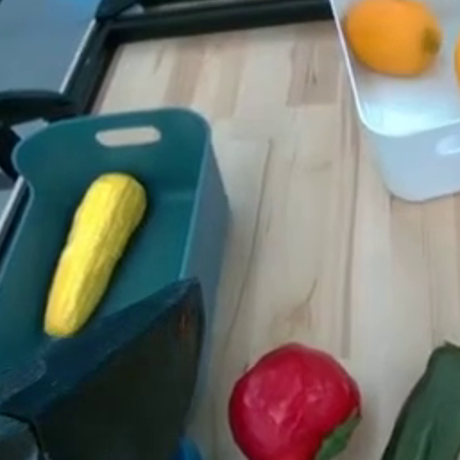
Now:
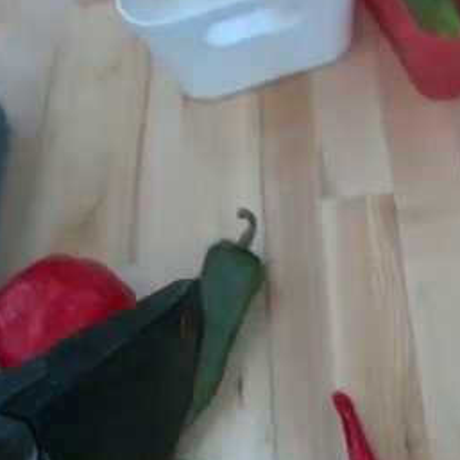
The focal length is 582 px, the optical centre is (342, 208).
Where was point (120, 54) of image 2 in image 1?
[330, 153]
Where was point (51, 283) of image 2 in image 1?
[294, 372]
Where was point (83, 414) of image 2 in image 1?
on the gripper
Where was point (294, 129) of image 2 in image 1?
out of view
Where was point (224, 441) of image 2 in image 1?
out of view
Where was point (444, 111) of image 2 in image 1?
out of view
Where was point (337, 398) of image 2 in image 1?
out of view
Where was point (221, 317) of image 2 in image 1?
[449, 423]
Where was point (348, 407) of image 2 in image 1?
out of view
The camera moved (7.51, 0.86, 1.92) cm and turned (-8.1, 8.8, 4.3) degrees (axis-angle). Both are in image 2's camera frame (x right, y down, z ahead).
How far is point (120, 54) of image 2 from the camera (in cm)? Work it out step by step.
Match in image 1: (330, 153)
Lens distortion: small
Corrected for the turn = (330, 153) rotated by (8.1, -8.8, -4.3) degrees = (231, 71)
Disparity in x = 231 - 120 = 111 px
Pixels from centre = 231 - 342 = -111 px
Depth = (focal length · move right - pixels from centre · move ahead) / disparity = (582 · 7.51 - (-111) · 1.92) / 111 = (4370.82 - (-213.12)) / 111 = 4583.94 / 111 = 41.3 cm
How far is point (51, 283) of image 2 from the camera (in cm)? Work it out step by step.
Match in image 1: (294, 372)
Lens distortion: small
Corrected for the turn = (294, 372) rotated by (8.1, -8.8, -4.3) degrees = (214, 295)
Disparity in x = 214 - 51 = 163 px
Pixels from centre = 214 - 342 = -128 px
Depth = (focal length · move right - pixels from centre · move ahead) / disparity = (582 · 7.51 - (-128) · 1.92) / 163 = (4370.82 - (-245.76)) / 163 = 4616.58 / 163 = 28.3 cm
